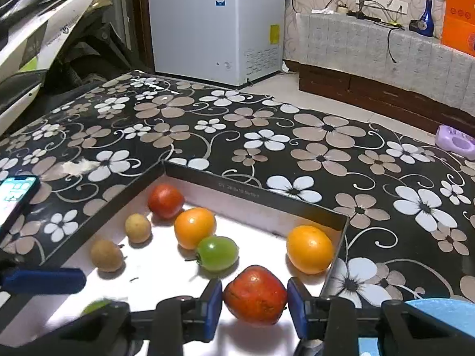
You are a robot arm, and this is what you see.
**If a depth map placed the red fruit seen at 255,296 at the distance where the lit phone really is, would the mapped distance for the red fruit seen at 255,296 be too low or too high?**
too high

**To push the lit phone toward the red fruit seen at 255,296, which side of the lit phone does my hand go on, right or left, from the camera's view?**
left

**Panning which way, left or right, would be sensible if you want the lit phone centred in the shot?**
left

**If the photo is rotated 90 degrees clockwise, which ends up farther left: the red fruit seen at 255,296 or the lit phone?**
the red fruit

